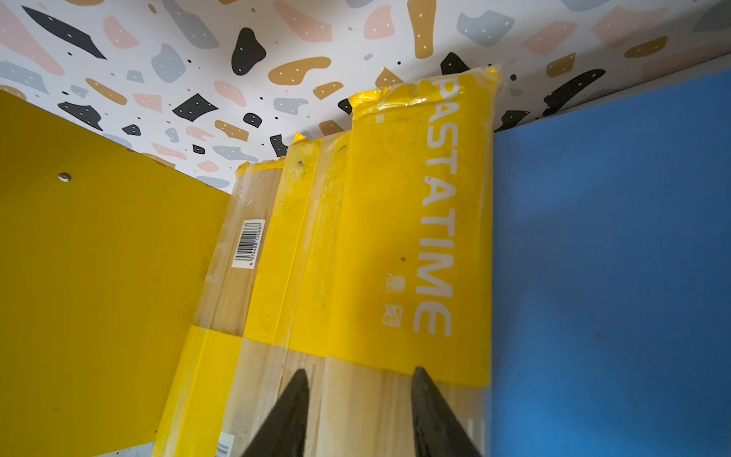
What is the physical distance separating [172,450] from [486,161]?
0.27 meters

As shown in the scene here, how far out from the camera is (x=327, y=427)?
4.74 inches

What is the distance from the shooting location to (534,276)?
0.12m

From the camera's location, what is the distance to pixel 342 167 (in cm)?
17.9

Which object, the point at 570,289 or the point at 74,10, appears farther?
the point at 74,10

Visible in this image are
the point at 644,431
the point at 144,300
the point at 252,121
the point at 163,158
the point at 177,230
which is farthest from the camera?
the point at 163,158

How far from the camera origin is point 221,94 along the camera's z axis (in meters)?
0.29

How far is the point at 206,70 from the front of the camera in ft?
0.86

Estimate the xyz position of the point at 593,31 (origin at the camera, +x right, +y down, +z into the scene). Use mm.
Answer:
(183, -149, 221)

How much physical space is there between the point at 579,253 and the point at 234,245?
227mm

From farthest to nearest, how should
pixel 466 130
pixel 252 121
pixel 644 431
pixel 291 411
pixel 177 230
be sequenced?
pixel 252 121 > pixel 177 230 > pixel 466 130 > pixel 644 431 > pixel 291 411

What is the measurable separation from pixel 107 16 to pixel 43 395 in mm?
268

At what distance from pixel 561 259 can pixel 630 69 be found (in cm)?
24.8

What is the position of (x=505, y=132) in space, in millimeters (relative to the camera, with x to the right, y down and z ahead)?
(77, -49, 149)

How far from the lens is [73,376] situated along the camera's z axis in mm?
167

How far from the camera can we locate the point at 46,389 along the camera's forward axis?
0.16 meters

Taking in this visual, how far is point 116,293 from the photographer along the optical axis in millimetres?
188

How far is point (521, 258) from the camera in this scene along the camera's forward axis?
0.13 m

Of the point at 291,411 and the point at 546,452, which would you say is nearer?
the point at 291,411

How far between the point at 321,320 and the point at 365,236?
2.09 inches

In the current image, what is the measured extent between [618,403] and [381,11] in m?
0.26

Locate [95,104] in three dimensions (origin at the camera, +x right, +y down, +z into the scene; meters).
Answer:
(-0.310, -0.134, 0.300)

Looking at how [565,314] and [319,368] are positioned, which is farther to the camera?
[319,368]
